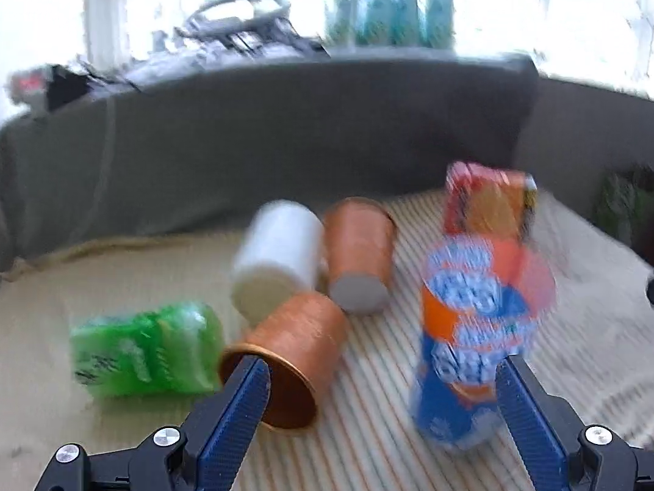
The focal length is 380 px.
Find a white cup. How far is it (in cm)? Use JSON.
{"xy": [276, 264], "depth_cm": 27.7}
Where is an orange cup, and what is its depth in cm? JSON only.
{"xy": [299, 341], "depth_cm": 22.0}
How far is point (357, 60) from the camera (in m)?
0.44
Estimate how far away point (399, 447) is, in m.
0.23
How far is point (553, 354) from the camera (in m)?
0.29
